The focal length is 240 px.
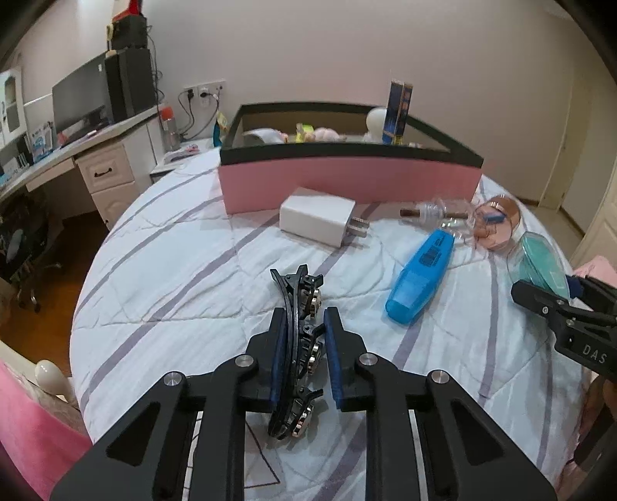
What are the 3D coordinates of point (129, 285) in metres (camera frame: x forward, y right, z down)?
(0.133, -0.121, 0.023)

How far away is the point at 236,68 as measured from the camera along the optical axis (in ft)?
3.096

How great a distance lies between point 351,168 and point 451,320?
0.459ft

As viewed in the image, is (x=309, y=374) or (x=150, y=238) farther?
(x=150, y=238)

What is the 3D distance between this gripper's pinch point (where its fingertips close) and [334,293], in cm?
2.3

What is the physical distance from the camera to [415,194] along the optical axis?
0.215 metres

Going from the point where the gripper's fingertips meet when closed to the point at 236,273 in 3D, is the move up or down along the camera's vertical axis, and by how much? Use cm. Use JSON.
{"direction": "up", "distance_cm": 2.2}

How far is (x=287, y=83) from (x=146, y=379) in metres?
1.377

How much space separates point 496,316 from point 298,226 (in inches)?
6.33

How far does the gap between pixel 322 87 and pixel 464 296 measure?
134.7 cm

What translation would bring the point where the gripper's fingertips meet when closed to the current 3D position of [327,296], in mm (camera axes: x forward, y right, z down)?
(6, 15, -10)

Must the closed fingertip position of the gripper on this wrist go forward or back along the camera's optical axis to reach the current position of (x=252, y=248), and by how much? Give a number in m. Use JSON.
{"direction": "forward", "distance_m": 0.033}

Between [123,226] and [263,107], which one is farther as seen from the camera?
[263,107]

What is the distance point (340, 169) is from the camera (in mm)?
187

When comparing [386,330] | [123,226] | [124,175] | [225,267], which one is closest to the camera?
[386,330]

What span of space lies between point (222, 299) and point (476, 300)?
6.66 inches

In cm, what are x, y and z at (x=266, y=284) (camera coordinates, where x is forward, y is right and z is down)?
(14.2, -2.2, 1.9)

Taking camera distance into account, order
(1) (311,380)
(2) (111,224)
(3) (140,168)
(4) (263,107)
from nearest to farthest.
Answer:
(1) (311,380)
(4) (263,107)
(3) (140,168)
(2) (111,224)

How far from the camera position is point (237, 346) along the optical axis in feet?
0.365

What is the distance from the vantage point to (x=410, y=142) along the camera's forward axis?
0.327m

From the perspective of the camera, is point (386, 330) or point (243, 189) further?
point (243, 189)

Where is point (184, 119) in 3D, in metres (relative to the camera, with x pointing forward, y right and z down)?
(1.077, -0.677, -0.767)

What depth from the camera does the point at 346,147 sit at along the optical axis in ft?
0.578

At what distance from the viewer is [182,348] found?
10.7cm

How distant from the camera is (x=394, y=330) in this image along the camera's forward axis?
11.9 centimetres

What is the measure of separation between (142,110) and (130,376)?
126.4 cm

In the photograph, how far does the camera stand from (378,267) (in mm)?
154
